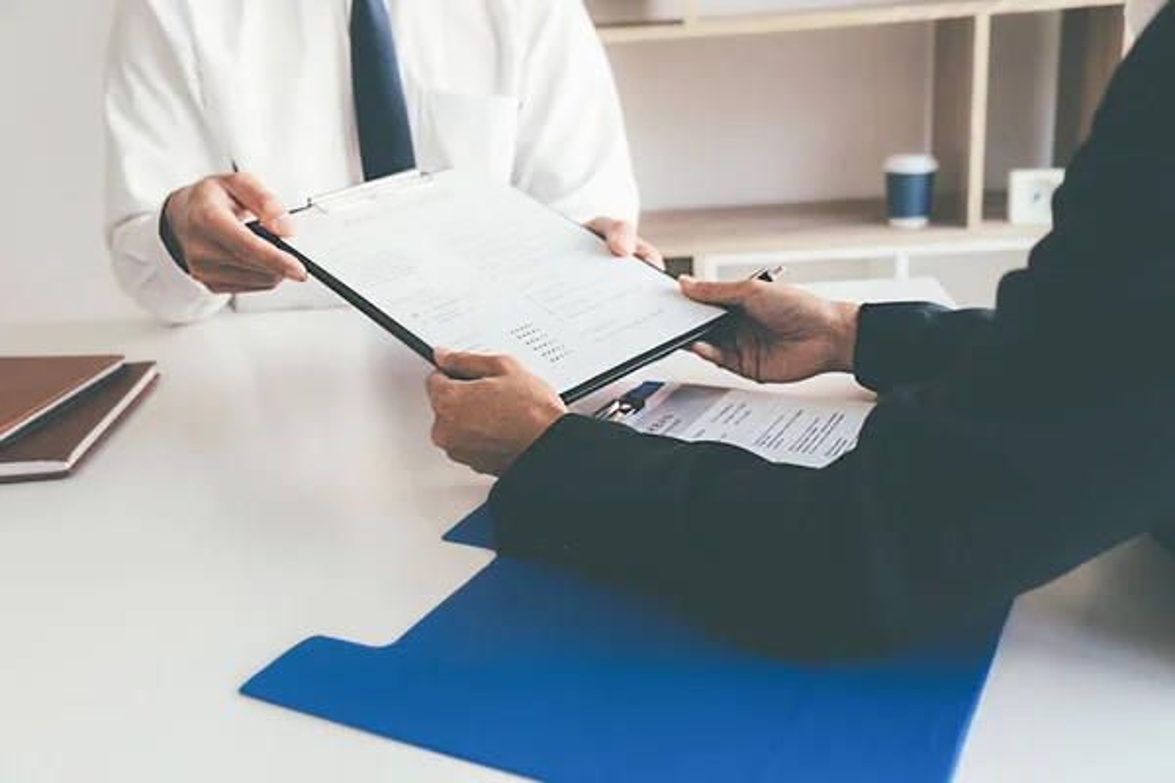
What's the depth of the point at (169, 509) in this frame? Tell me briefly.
115.3 cm.
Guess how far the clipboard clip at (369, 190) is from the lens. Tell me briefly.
The camera is 132.5 cm from the clipboard clip at (369, 190).
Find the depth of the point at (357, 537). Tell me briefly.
The camera is 109.6 cm from the point at (357, 537).
